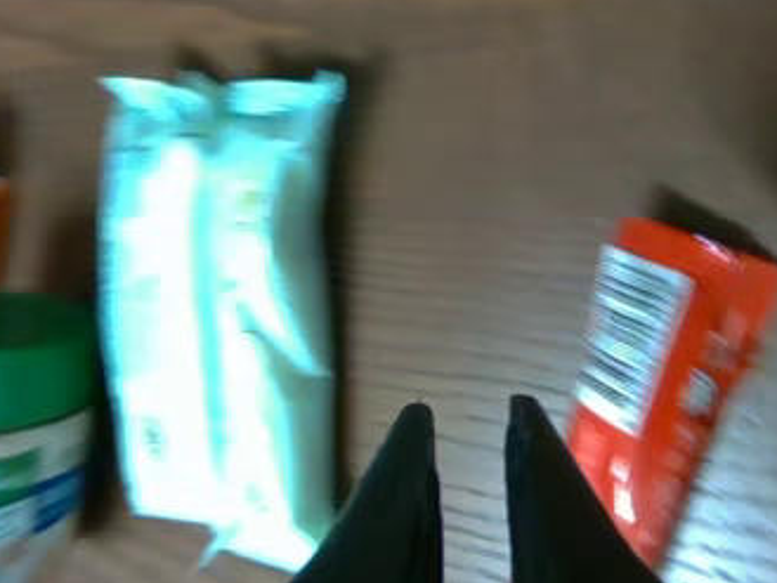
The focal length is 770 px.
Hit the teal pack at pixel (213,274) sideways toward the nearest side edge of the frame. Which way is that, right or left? left
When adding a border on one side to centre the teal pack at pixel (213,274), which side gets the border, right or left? left
